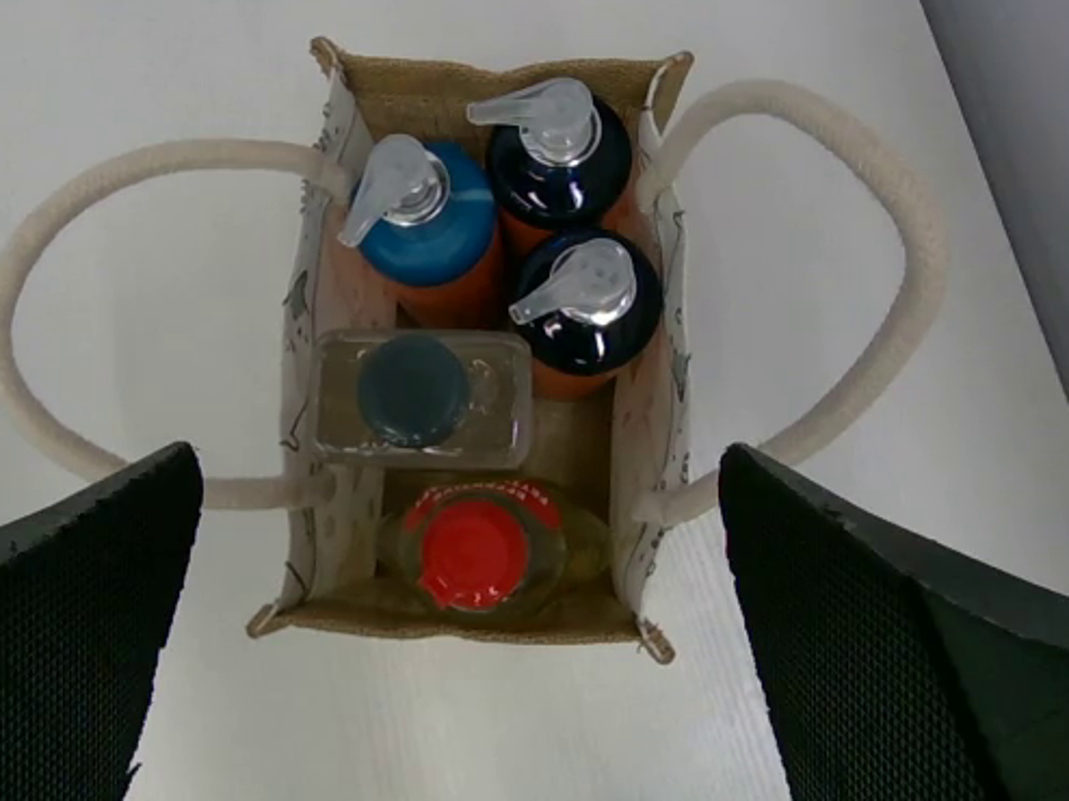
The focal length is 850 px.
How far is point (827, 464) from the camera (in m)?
0.42
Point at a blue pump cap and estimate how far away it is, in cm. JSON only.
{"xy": [427, 239], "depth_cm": 30.8}
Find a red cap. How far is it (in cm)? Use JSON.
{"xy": [483, 550], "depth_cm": 23.2}
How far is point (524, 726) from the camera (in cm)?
41.1
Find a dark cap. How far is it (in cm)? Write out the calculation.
Location: (418, 395)
Endpoints: (414, 334), (414, 447)
Apparent size = 447 - 334 = 113 px
Physical size ≈ 3.6 cm
Depth = focal length * physical size / apparent size = 850 * 3.6 / 113 = 27.1 cm
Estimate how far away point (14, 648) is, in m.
0.09
